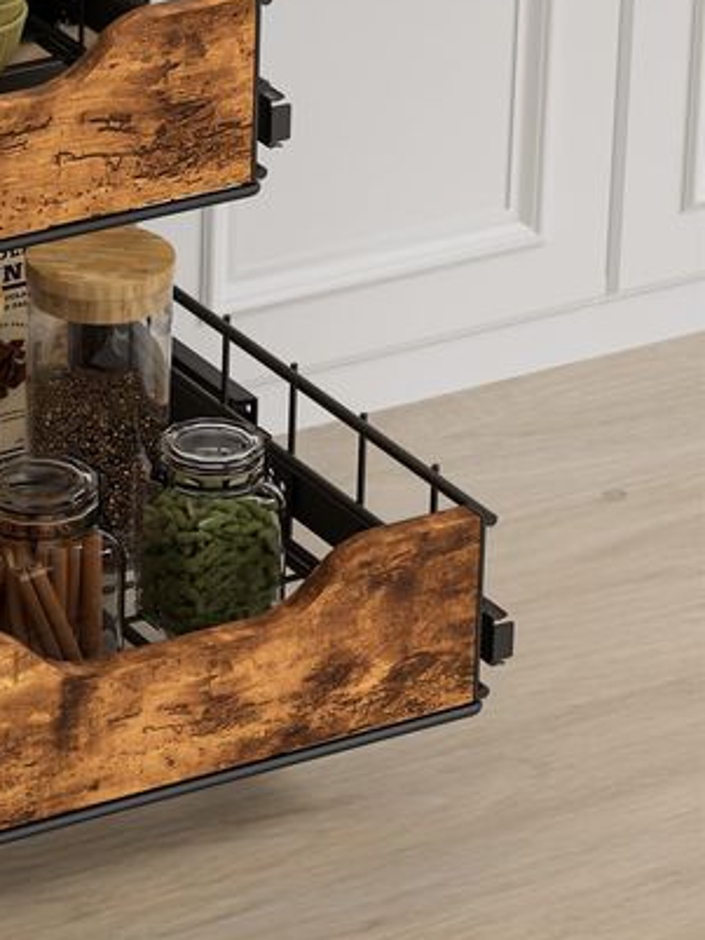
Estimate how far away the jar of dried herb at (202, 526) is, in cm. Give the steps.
Opposite edges: (205, 418), (205, 630)
Actual span ≈ 13.8 cm
Span in pixels = 630 − 418 = 212 px
Focal length ≈ 6200 px
Distance = focal length × actual span ÷ span in pixels = 6200 × 13.8 ÷ 212 = 403.6 cm
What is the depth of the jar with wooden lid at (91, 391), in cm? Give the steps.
Opposite edges: (131, 226), (131, 554)
Actual span ≈ 22.5 cm
Span in pixels = 554 − 226 = 328 px
Distance = focal length × actual span ÷ span in pixels = 6200 × 22.5 ÷ 328 = 425.3 cm
